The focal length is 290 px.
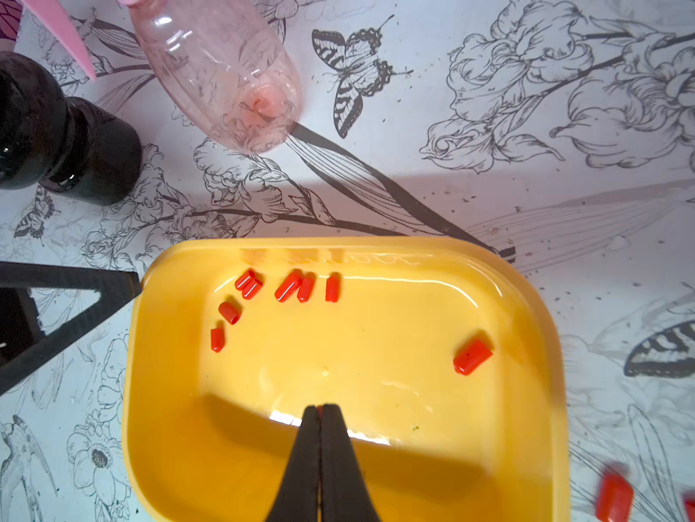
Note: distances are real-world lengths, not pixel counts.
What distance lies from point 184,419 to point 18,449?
10.58 inches

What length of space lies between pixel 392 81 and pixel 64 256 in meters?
0.392

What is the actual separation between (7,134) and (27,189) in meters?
0.220

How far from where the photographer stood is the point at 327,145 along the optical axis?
0.775 ft

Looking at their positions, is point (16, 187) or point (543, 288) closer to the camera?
point (543, 288)

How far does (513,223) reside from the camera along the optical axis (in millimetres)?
197

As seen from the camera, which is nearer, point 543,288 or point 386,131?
point 543,288

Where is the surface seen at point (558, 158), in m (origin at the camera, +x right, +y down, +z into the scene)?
(0.130, -0.060, 0.195)

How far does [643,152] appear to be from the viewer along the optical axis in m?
0.184

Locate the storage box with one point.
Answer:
[362, 246]

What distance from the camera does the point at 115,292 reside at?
144mm

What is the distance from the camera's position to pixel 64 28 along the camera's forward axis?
124mm

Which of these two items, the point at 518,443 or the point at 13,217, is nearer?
the point at 518,443

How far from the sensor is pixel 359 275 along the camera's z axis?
0.706 feet

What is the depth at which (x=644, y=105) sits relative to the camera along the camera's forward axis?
0.186m

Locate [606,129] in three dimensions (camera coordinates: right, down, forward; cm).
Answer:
(15.4, -7.4, 19.0)

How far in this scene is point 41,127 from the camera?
208mm

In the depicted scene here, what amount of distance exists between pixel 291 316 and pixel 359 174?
0.115m
